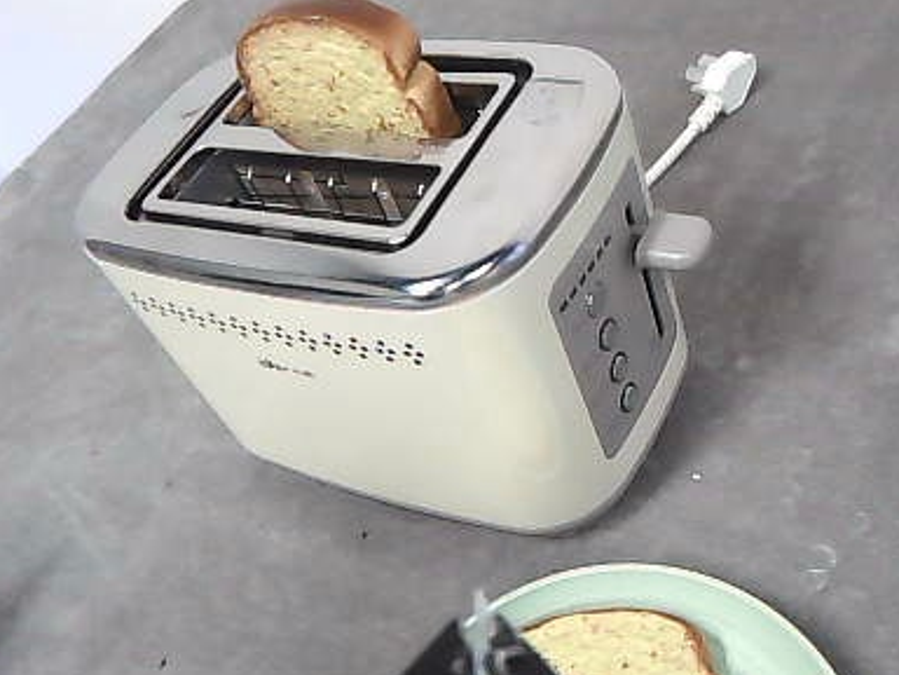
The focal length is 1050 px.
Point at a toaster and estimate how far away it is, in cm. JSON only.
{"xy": [431, 326], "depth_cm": 39.7}
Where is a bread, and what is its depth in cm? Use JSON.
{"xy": [328, 64], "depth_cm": 45.9}
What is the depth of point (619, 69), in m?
0.750
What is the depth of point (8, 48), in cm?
133.8
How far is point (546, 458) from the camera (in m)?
0.456
